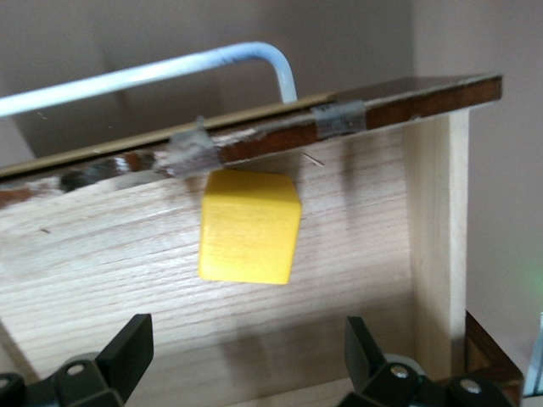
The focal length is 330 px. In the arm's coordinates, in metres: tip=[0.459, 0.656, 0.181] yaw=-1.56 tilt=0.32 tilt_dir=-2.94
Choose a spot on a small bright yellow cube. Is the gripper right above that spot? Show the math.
Small bright yellow cube: pixel (251, 209)
Spot straight below the gripper: (250, 249)
Error right in the picture ~ 0.002 m
Error up in the picture ~ 0.052 m
Picture right, in the arm's axes = (cos(yaw), sin(yaw)) = (cos(-1.56), sin(-1.56)) = (0.011, -1.000)
Picture up, in the arm's axes = (-sin(yaw), cos(yaw)) = (1.000, 0.011)
Move = error right * picture right + error up * picture up = 0.002 * (0.011, -1.000) + 0.052 * (1.000, 0.011) = (0.052, -0.001) m
New position = tip + move = (0.459, 0.656) + (0.052, -0.001) = (0.511, 0.655) m
Distance to move = sqrt(0.052**2 + (-0.001)**2) = 0.052 m
Lined up (within 0.02 m)? 0.052 >= 0.02, so no
